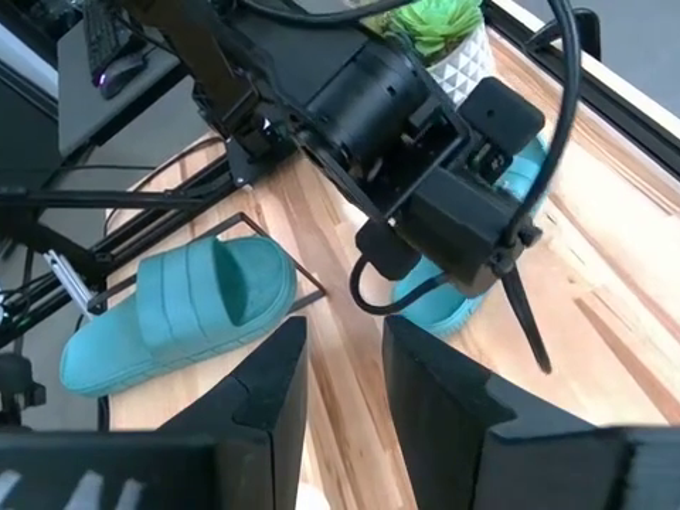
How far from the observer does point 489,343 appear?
18.37 inches

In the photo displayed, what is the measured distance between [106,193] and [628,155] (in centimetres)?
68.7

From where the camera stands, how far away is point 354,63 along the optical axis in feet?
0.829

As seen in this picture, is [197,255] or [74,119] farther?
[74,119]

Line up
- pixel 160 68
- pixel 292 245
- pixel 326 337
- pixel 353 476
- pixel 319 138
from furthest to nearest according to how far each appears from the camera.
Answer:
pixel 160 68
pixel 292 245
pixel 326 337
pixel 353 476
pixel 319 138

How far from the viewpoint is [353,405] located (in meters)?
0.492

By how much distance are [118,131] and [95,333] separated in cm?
72.3

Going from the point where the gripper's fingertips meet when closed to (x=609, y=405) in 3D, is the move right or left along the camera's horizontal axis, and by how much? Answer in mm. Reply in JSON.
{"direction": "right", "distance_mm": 223}

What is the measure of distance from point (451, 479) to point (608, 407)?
40.2 centimetres

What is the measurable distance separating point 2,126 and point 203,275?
3263 millimetres

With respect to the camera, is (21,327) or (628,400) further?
(21,327)

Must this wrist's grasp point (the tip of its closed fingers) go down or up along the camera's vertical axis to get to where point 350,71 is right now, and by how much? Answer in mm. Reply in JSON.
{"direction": "up", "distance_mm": 118}

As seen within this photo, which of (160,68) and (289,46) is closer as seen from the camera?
(289,46)

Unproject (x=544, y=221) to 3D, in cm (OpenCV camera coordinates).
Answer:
(21.5, -3.5, 50.4)

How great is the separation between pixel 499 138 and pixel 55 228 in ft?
2.492

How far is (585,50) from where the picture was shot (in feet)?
1.979

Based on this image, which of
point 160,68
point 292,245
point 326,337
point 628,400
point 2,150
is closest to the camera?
point 628,400

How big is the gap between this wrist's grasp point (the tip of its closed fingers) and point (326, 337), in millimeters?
444

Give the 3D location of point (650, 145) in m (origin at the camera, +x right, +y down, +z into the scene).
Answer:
(0.313, -0.111, 0.488)

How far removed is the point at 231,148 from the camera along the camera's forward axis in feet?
2.532

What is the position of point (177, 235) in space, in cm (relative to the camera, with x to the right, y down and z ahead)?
(-27.3, -3.2, 75.3)

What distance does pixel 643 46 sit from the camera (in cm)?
163.9

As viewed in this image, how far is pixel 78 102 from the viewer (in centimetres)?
106.9

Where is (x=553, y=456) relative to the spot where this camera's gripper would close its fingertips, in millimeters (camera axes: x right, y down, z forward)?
(19, 1, -63)

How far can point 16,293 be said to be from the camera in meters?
0.841

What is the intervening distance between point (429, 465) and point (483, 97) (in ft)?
0.882

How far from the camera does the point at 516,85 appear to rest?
0.608 m
